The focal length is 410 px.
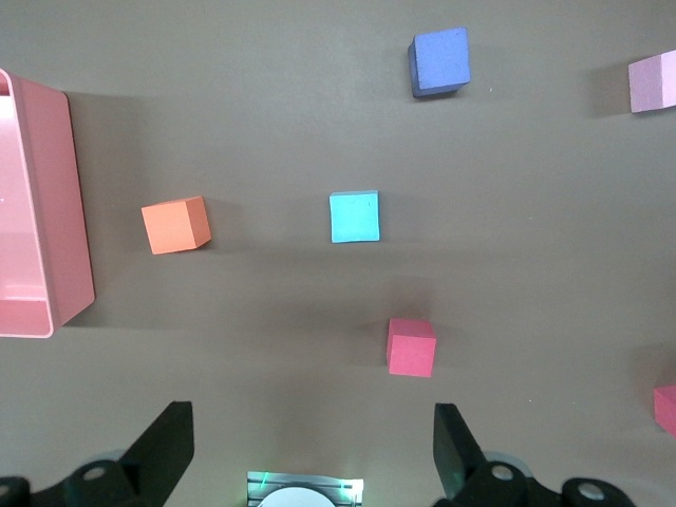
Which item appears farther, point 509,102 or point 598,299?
point 598,299

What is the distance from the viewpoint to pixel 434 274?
1.928ft

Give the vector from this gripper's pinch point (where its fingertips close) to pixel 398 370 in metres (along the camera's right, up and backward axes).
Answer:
(0.089, -0.092, -0.397)

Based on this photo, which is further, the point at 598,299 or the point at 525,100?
the point at 598,299

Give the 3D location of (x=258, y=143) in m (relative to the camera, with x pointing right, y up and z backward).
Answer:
(-0.112, 0.155, -0.551)

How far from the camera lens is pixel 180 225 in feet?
1.71

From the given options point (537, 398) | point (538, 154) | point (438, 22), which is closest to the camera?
point (438, 22)

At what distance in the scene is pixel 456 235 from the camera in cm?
57.1

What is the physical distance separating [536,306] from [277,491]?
1.667 ft

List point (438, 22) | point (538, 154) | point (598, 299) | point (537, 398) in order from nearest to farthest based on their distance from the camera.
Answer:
1. point (438, 22)
2. point (538, 154)
3. point (598, 299)
4. point (537, 398)

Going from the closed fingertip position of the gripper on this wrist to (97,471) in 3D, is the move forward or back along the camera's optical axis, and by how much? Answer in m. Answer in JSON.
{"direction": "back", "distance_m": 0.062}

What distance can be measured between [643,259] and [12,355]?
38.26 inches

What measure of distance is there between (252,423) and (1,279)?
44.3 centimetres

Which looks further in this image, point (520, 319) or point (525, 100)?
point (520, 319)

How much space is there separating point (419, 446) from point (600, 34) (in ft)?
2.08

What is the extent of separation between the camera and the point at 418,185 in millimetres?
556

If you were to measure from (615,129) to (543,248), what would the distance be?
0.17 m

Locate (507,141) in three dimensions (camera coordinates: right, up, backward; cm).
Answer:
(21.8, 15.4, -53.5)

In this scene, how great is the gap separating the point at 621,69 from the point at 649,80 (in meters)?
0.04

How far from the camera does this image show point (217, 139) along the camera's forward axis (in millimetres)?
552

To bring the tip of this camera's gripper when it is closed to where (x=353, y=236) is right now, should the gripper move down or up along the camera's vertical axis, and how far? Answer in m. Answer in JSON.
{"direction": "up", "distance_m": 0.090}

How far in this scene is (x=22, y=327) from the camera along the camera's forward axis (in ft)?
1.79

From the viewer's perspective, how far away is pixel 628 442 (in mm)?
646

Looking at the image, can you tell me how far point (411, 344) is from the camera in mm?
549

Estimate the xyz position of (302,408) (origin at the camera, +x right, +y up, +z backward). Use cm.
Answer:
(-6.2, -24.1, -65.6)

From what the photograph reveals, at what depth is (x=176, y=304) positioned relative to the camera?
0.62 metres

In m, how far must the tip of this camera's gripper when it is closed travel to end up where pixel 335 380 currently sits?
0.49
